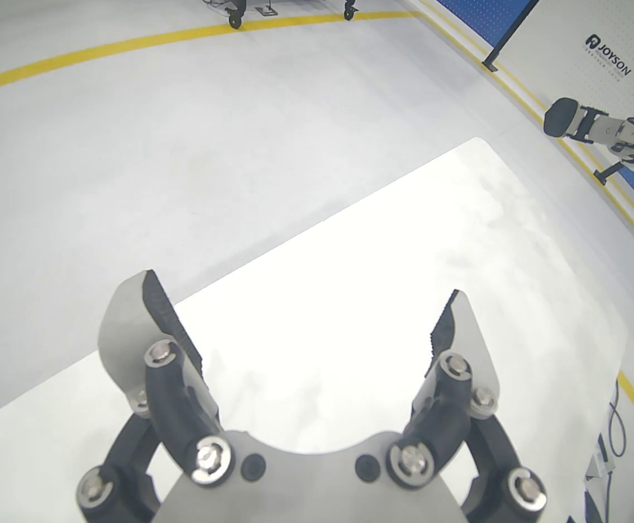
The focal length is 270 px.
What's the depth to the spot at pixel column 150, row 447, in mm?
78 mm from the camera.
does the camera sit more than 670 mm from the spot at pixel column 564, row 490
no
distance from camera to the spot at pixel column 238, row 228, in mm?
Depth: 1059 mm.
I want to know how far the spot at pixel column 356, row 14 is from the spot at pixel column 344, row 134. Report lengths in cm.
150 cm or so.
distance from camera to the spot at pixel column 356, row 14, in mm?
2187 mm or so.
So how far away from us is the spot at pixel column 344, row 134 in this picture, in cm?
It's 149 cm away.
